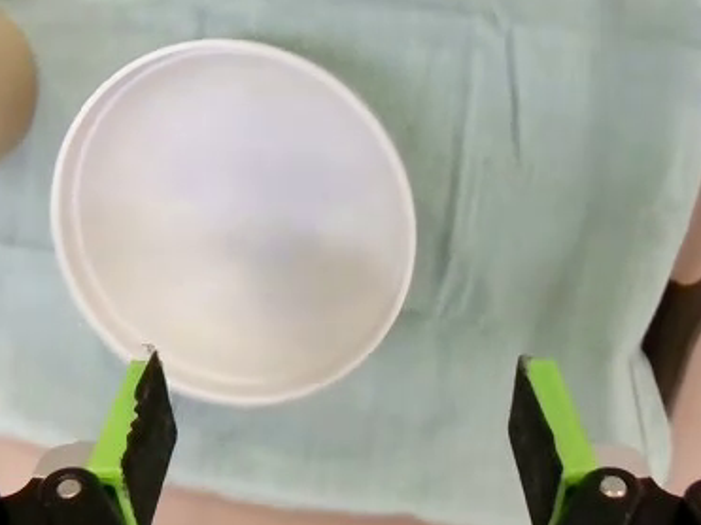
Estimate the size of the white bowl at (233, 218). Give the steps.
Real span ≈ 11.4 cm
Edges: (232, 40), (232, 405)
Apparent span = 405 − 40 = 365 px
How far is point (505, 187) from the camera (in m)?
0.235
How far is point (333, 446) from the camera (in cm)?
25.2
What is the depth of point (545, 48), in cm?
22.2
